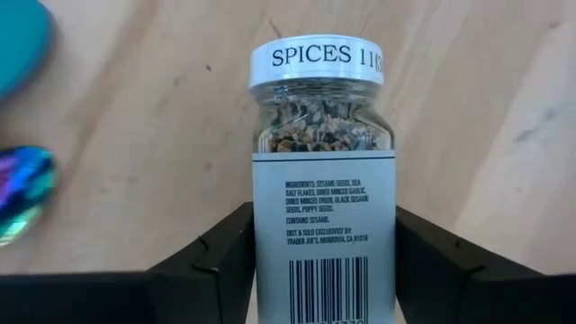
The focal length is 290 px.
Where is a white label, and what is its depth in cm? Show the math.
Position in the image: (325, 193)
Opposite edges: (256, 237), (393, 237)
Apparent size = 393 - 256 = 137 px
True size ≈ 3.9 cm
Distance from the camera = focal length × true size / apparent size = 290 × 3.9 / 137 = 8.3 cm
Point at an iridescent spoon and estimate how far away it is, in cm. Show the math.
Position in the image: (29, 175)
Opposite edges: (28, 147), (28, 228)
Apparent size = 228 - 147 = 81 px
True size ≈ 3.6 cm
Distance from the camera = focal length × true size / apparent size = 290 × 3.6 / 81 = 12.9 cm
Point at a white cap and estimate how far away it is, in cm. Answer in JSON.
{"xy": [310, 55], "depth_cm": 7.9}
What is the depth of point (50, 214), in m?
0.14
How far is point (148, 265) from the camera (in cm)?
14.1
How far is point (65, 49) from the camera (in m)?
0.13
